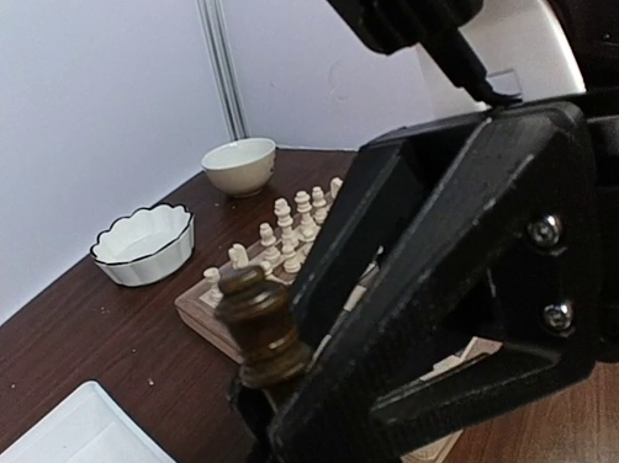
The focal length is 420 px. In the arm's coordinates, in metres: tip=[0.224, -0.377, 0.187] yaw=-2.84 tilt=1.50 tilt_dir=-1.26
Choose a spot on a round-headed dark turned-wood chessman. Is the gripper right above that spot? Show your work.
Round-headed dark turned-wood chessman: pixel (253, 313)
Spot straight below the gripper: (323, 439)
Offset right in the image ≈ -0.003 m
Offset up in the image ≈ -0.006 m (measured parallel to the ground, though from here the point appears above the landing spot)
Image right, in the arm's axes = (cos(yaw), sin(yaw)) = (cos(-2.84), sin(-2.84)) = (-0.955, -0.297)
Image up, in the arm's axes = (-sin(yaw), cos(yaw)) = (0.297, -0.955)
Move = offset right × image right + offset up × image up = -0.003 × (-0.955, -0.297) + (-0.006) × (0.297, -0.955) = (0.001, 0.007) m
New position = tip + move = (0.224, -0.377) + (0.001, 0.007) = (0.225, -0.370) m
Distance to move = √(0.001² + 0.007²) = 0.007 m
Lined up (within 0.02 m)? 0.007 < 0.02, so yes
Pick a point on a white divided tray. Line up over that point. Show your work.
White divided tray: pixel (86, 457)
Spot straight below the gripper: (323, 439)
Offset right in the image ≈ -0.221 m
Offset up in the image ≈ 0.082 m (measured parallel to the ground, though from here the point appears below the landing spot)
Image right, in the arm's axes = (cos(yaw), sin(yaw)) = (cos(-2.84), sin(-2.84)) = (-0.955, -0.297)
Image up, in the arm's axes = (-sin(yaw), cos(yaw)) = (0.297, -0.955)
Move = offset right × image right + offset up × image up = -0.221 × (-0.955, -0.297) + 0.082 × (0.297, -0.955) = (0.235, -0.013) m
New position = tip + move = (0.224, -0.377) + (0.235, -0.013) = (0.459, -0.390) m
Distance to move = √(0.235² + (-0.013)²) = 0.235 m
Lined up already (within 0.02 m)? 0.235 ≥ 0.02, so no
